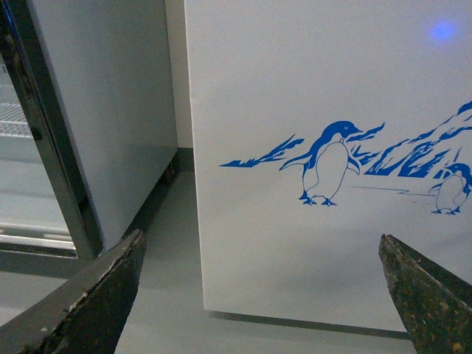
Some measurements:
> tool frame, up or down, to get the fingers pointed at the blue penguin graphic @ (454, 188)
down
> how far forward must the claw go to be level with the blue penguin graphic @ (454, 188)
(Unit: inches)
9.0 inches
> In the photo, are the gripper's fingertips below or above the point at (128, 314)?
above
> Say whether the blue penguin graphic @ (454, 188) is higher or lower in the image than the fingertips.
higher
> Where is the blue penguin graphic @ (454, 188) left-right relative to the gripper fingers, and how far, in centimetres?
26.2 centimetres to the right
